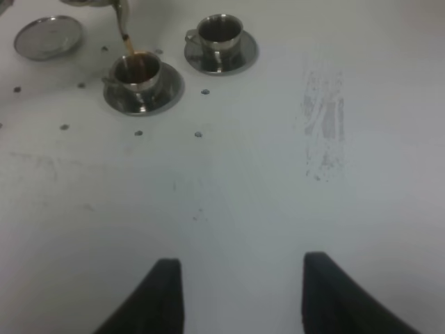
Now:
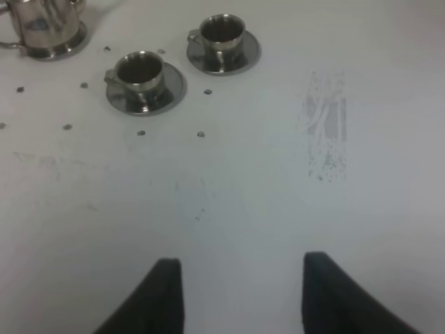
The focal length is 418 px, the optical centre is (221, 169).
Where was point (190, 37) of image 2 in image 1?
[187, 37]
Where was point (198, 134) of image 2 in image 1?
[195, 134]
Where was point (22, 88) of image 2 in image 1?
[19, 88]
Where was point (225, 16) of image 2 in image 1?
[223, 16]
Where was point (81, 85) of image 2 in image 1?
[79, 86]
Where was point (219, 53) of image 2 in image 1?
[217, 53]
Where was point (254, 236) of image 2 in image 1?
[251, 236]
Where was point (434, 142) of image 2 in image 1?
[432, 142]
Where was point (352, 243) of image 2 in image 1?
[350, 243]
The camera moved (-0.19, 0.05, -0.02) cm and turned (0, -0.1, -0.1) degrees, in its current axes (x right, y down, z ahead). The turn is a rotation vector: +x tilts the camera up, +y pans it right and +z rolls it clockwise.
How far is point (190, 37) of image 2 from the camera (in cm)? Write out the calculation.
Same point in image 1: (187, 37)
Lens distortion: small
Without the rotation = (187, 37) rotated by (0, 0.1, 0.1) degrees = (188, 37)
Disparity in x = 188 - 190 = -2 px, too small to triangulate
Depth by eye ≈ 56.3 cm
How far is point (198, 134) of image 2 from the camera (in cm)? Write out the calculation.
Same point in image 1: (195, 134)
Lens distortion: small
Without the rotation = (195, 134) rotated by (0, 0.1, 0.1) degrees = (196, 134)
Disparity in x = 196 - 198 = -2 px, too small to triangulate
Depth by eye ≈ 48.5 cm
